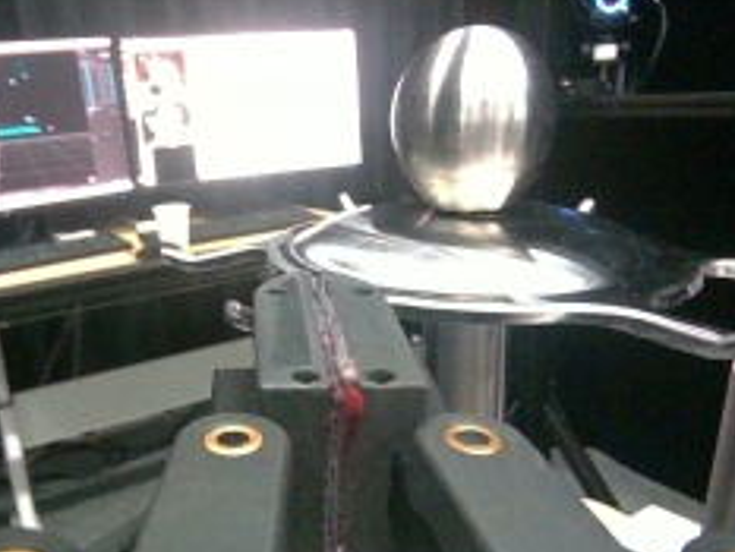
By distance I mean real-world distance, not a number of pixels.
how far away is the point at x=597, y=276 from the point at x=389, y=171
243.4 cm.
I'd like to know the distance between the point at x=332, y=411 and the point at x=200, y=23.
217.2 cm.
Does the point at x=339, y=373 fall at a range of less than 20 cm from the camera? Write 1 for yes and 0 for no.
1
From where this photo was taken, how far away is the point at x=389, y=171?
253.5 cm.
